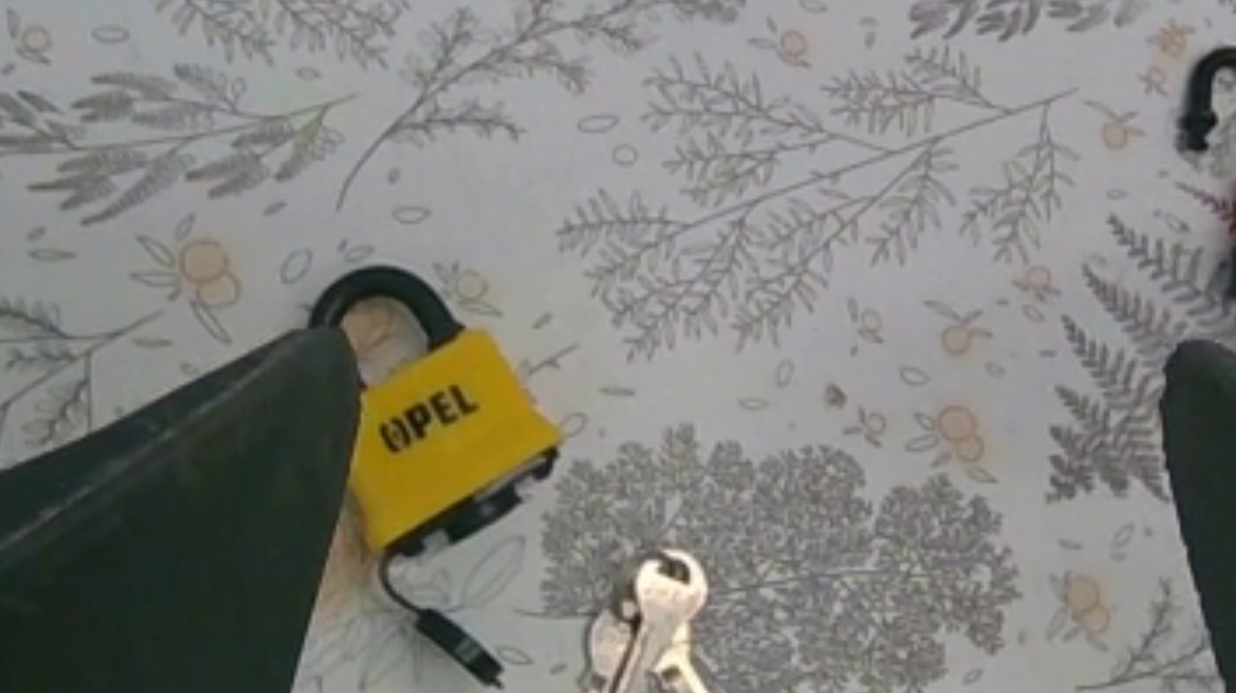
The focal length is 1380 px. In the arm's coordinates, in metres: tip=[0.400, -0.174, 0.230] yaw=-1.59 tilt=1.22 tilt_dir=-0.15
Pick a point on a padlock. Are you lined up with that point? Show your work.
Padlock: at (449, 453)
Spot straight below the gripper: (479, 518)
Offset right in the picture ≈ -0.009 m
Offset up in the picture ≈ 0.014 m
Picture right, in the arm's axes = (cos(yaw), sin(yaw)) = (cos(-1.59), sin(-1.59)) = (-0.019, -1.000)
Picture up, in the arm's axes = (-sin(yaw), cos(yaw)) = (1.000, -0.019)
Move = offset right × picture right + offset up × picture up = -0.009 × (-0.019, -1.000) + 0.014 × (1.000, -0.019) = (0.014, 0.009) m
Goal = tip + move = (0.400, -0.174) + (0.014, 0.009) = (0.414, -0.165) m
Length of the move = √(0.014² + 0.009²) = 0.017 m
Lined up (within 0.02 m)? 0.017 < 0.02, so yes
